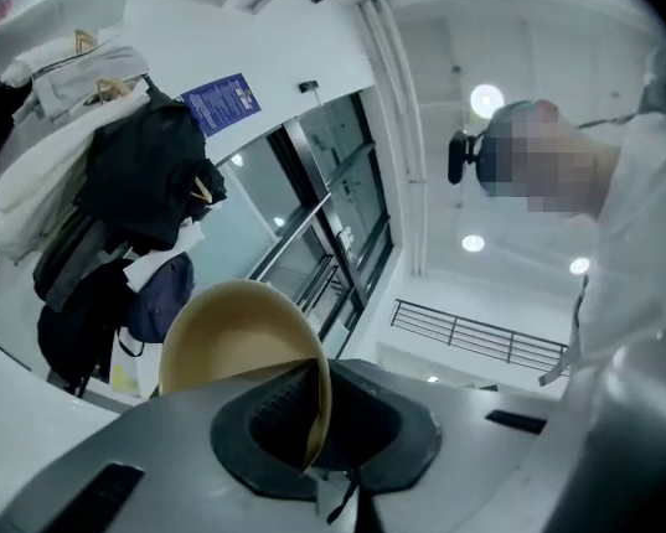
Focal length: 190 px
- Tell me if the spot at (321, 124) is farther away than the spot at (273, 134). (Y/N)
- Y.
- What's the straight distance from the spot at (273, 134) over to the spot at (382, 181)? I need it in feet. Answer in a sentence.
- That's roughly 8.5 ft.
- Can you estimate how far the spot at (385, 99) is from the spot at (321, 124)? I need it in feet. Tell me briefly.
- Close to 4.3 ft.
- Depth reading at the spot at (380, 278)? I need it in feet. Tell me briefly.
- Somewhere near 13.7 ft.
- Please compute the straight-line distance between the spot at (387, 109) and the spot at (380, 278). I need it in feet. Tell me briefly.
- Straight line: 10.7 ft.
